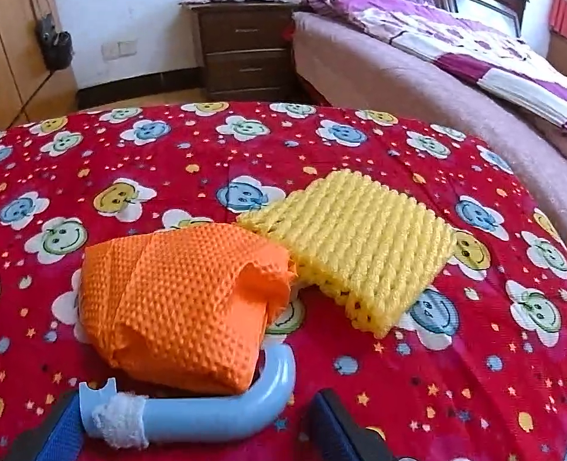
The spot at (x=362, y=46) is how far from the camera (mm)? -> 1056 mm
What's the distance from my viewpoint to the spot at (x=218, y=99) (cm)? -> 158.1 cm
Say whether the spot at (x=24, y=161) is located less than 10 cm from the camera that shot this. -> No
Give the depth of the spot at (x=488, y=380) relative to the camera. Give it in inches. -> 4.9 in
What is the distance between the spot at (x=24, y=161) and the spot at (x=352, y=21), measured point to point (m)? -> 1.382 m
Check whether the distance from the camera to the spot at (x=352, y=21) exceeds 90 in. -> No
